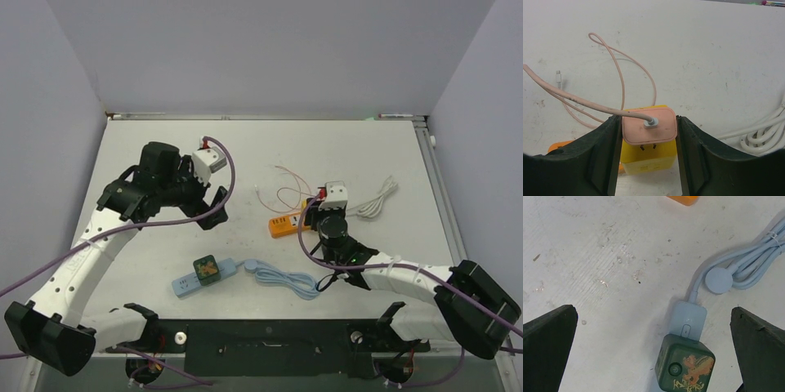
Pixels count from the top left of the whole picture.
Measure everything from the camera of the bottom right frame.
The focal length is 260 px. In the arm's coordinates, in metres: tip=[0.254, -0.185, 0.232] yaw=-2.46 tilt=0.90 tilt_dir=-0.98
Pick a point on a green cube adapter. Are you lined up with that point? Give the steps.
Green cube adapter: at (685, 365)
Where the gripper would land, going straight down: (640, 294)
Error right in the image ≈ 0.048 m
Error up in the image ≈ -0.075 m
Image right, in the arm's axes = (cos(yaw), sin(yaw)) = (cos(-2.46), sin(-2.46)) = (-0.777, -0.630)
Image up, in the arm's axes = (-sin(yaw), cos(yaw)) = (0.630, -0.777)
Move = error right · image right + error up · image up = 0.048 · (-0.777, -0.630) + (-0.075) · (0.630, -0.777) = (-0.085, 0.028) m
Goal = tip + move = (0.254, -0.185) + (-0.085, 0.028) = (0.169, -0.157) m
Length of the move = √((-0.085)² + 0.028²) = 0.089 m
Lined up (within 0.02 m)? 0.089 ≥ 0.02, so no
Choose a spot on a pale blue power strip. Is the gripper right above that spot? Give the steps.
Pale blue power strip: at (686, 317)
Where the gripper would land, going straight down: (640, 294)
Error right in the image ≈ 0.061 m
Error up in the image ≈ -0.030 m
Image right, in the arm's axes = (cos(yaw), sin(yaw)) = (cos(-2.46), sin(-2.46)) = (-0.777, -0.630)
Image up, in the arm's axes = (-sin(yaw), cos(yaw)) = (0.630, -0.777)
Move = error right · image right + error up · image up = 0.061 · (-0.777, -0.630) + (-0.030) · (0.630, -0.777) = (-0.066, -0.015) m
Goal = tip + move = (0.254, -0.185) + (-0.066, -0.015) = (0.188, -0.200) m
Length of the move = √((-0.066)² + (-0.015)²) = 0.068 m
Lined up (within 0.02 m)? 0.068 ≥ 0.02, so no
